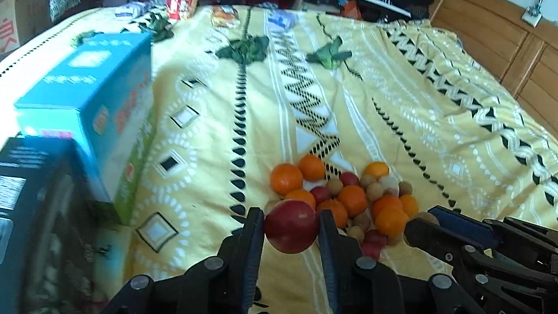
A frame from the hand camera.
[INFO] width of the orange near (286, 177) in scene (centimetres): 4
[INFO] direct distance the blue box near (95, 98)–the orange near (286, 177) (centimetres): 23
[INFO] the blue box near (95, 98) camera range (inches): 6
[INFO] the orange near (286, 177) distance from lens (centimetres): 31
